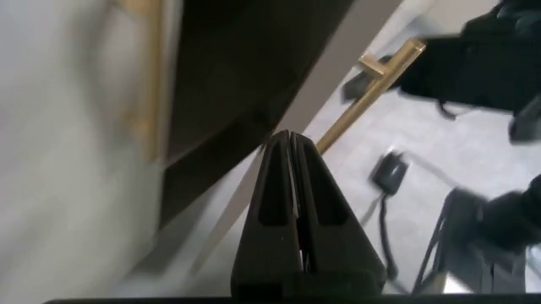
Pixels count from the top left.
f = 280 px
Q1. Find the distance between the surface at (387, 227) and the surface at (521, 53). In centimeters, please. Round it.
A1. I'd say 86 centimeters.

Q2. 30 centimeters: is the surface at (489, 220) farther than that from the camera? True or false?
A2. true

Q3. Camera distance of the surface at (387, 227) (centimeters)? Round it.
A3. Close to 96 centimeters.

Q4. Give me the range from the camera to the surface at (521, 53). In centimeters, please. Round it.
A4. Depth: 19 centimeters.

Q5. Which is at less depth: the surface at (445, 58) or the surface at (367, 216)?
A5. Looks like the surface at (445, 58).

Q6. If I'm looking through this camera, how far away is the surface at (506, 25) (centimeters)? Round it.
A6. Around 19 centimeters.

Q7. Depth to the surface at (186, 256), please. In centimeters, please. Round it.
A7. It's about 69 centimeters away.

